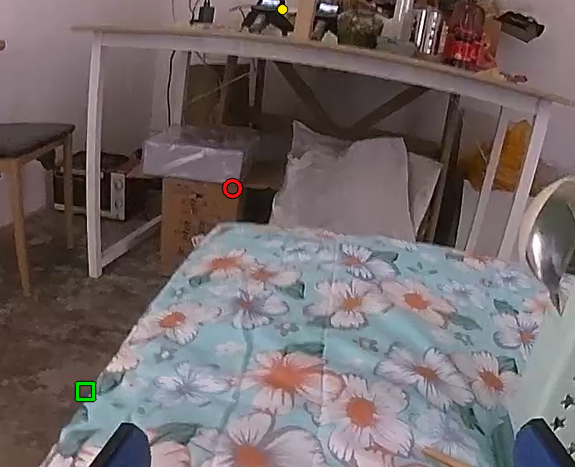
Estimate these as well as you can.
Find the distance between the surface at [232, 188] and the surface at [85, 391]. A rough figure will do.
I get 0.7 meters.
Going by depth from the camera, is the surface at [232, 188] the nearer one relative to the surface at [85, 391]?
No.
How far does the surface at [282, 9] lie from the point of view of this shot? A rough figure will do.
About 1.6 meters from the camera.
